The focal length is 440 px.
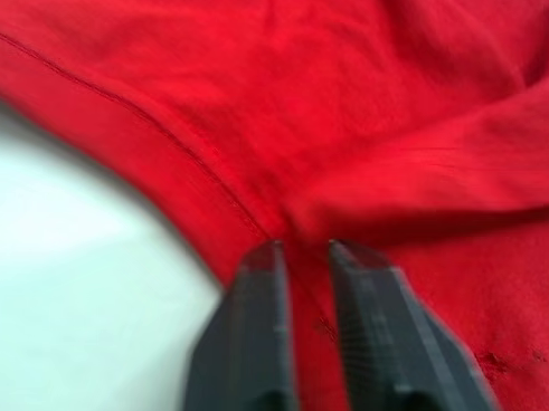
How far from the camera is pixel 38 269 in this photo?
0.296 ft

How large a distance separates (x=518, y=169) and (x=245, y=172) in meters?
0.077

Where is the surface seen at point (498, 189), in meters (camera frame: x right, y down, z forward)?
(0.059, -0.004, 0.119)

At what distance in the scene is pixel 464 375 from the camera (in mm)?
61

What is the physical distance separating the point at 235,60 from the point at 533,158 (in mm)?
89

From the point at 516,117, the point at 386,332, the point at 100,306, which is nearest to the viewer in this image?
the point at 386,332

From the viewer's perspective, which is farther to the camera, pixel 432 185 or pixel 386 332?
pixel 432 185

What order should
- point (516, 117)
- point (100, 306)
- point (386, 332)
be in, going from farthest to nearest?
1. point (516, 117)
2. point (100, 306)
3. point (386, 332)

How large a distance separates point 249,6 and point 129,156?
0.062m

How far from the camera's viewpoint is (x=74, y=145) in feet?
0.313

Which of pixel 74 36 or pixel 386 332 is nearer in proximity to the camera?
pixel 386 332

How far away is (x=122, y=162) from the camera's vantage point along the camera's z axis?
96 millimetres

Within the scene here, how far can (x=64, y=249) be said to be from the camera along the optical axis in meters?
0.093

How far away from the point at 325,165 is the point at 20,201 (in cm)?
7.3

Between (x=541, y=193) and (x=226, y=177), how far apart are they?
0.288 feet

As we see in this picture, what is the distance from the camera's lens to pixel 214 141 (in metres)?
0.107

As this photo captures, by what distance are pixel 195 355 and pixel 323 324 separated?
0.037 metres

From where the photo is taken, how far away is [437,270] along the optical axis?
11.5cm

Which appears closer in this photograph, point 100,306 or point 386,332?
point 386,332

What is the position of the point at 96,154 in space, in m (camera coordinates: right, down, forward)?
(-0.039, -0.011, 0.096)

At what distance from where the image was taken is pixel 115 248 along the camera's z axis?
0.097 m

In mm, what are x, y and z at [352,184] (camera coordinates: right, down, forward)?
(18, -5, 105)

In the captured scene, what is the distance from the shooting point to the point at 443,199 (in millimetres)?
108
